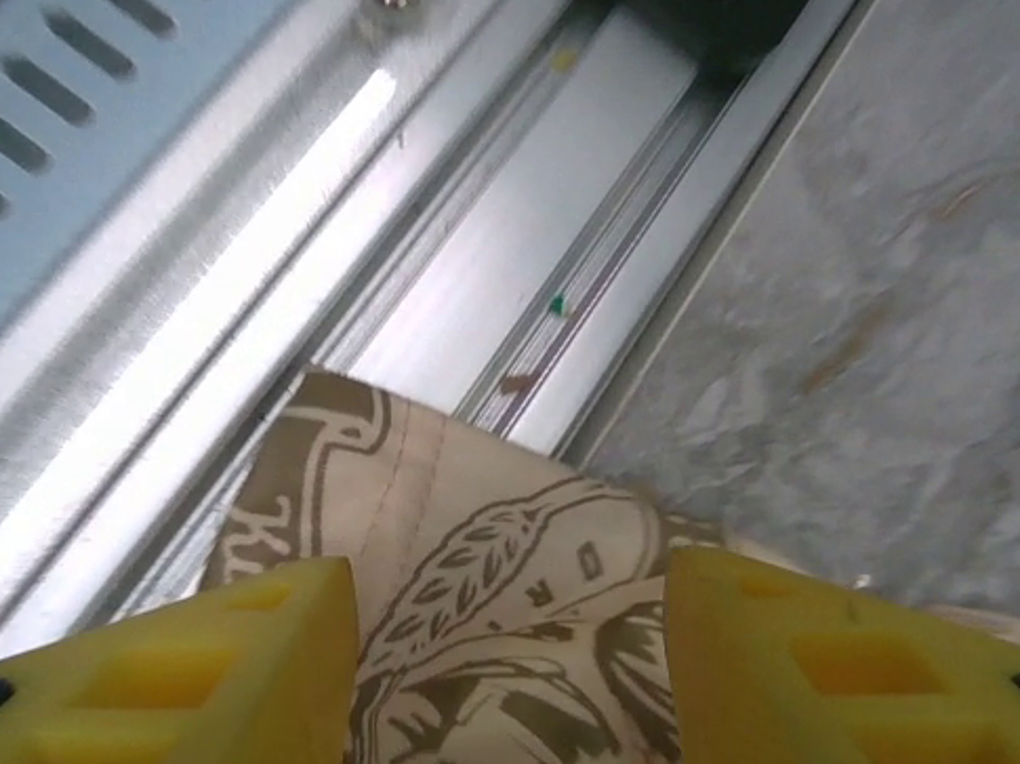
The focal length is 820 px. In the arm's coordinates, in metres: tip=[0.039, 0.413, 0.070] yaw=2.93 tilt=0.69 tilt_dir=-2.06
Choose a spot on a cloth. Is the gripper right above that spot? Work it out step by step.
Cloth: at (507, 569)
Where the gripper would land: (459, 557)
Gap right in the picture ≈ 0.008 m
Gap up in the picture ≈ -0.002 m
Picture right, in the arm's axes = (cos(yaw), sin(yaw)) = (cos(2.93), sin(2.93)) = (-0.978, 0.210)
Picture up, in the arm's axes = (-sin(yaw), cos(yaw)) = (-0.210, -0.978)
Move = gap right * picture right + gap up * picture up = 0.008 * (-0.978, 0.210) + (-0.002) * (-0.210, -0.978) = (-0.007, 0.004) m
Target = tip + move = (0.039, 0.413) + (-0.007, 0.004) = (0.032, 0.417) m
Length of the move = sqrt((-0.007)^2 + 0.004^2) = 0.008 m
Lined up (within 0.02 m)? 0.008 < 0.02, so yes
